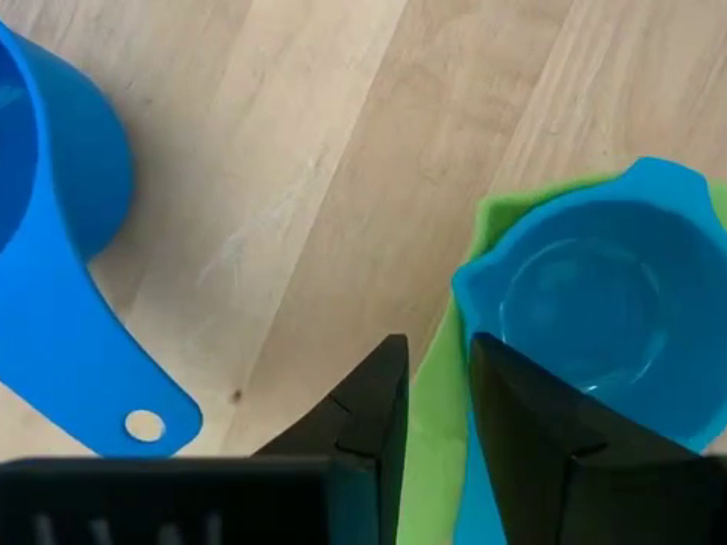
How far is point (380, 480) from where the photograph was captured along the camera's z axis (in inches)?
2.47

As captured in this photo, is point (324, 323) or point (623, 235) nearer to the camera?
point (623, 235)

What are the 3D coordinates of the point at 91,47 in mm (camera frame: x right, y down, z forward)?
(-90, -74, 168)

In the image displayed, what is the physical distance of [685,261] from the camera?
0.368 feet

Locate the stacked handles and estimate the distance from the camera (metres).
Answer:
(438, 432), 0.117 metres

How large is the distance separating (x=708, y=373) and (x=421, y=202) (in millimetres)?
90

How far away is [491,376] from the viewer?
0.285 feet

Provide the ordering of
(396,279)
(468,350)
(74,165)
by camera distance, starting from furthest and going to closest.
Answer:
1. (396,279)
2. (74,165)
3. (468,350)

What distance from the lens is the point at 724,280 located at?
105 millimetres

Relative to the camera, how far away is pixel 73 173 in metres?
0.129

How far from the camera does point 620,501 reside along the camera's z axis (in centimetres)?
4.7

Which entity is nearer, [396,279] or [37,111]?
[37,111]

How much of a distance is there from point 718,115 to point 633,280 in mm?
62

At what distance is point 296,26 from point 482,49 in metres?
0.059

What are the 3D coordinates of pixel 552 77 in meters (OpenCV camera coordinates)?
(0.058, -0.060, 0.147)

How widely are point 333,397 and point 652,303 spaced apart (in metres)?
0.096

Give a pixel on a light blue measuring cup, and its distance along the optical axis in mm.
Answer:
(620, 303), 129 mm

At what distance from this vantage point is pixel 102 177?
0.144m

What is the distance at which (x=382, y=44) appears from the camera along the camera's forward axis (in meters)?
0.154
